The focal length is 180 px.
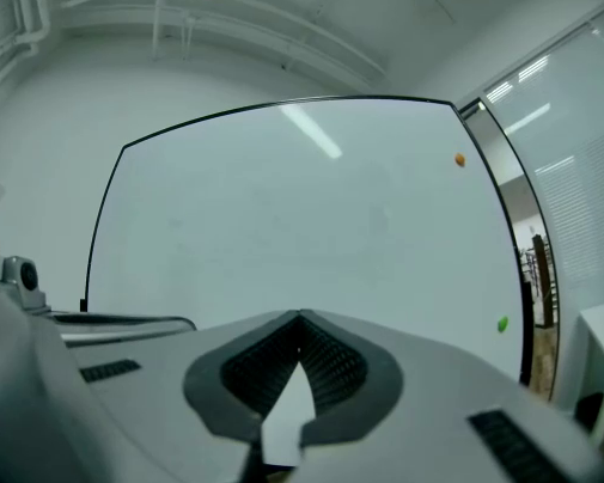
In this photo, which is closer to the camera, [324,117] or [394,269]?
[394,269]

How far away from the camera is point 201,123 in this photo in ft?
1.422

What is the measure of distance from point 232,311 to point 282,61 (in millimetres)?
2377

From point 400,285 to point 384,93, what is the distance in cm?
235.2

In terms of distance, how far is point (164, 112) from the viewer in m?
0.849

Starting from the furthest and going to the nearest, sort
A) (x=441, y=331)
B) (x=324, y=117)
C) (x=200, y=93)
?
(x=200, y=93), (x=324, y=117), (x=441, y=331)

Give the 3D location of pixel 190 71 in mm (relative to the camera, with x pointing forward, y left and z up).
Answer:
(949, 932, 1370)

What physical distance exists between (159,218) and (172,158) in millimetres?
183

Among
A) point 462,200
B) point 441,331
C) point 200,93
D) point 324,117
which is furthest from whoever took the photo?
point 200,93

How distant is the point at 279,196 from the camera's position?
1.173ft

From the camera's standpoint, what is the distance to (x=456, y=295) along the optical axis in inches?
11.30

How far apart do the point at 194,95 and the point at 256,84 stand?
0.601 m

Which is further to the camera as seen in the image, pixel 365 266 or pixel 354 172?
pixel 354 172

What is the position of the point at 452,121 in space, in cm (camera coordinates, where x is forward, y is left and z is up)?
(37.4, -46.0, 34.7)

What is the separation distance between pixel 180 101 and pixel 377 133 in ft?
4.565

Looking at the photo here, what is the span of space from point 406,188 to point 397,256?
0.150m

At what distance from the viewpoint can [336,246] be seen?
0.327m

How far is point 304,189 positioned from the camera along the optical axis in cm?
35.7

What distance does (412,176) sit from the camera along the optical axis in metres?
0.347

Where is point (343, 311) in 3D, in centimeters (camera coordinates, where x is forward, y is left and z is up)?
(30.2, -7.1, -12.2)

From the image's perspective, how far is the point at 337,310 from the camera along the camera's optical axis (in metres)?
0.304

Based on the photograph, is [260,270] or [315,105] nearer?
[260,270]

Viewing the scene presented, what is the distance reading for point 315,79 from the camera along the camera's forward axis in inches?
64.78
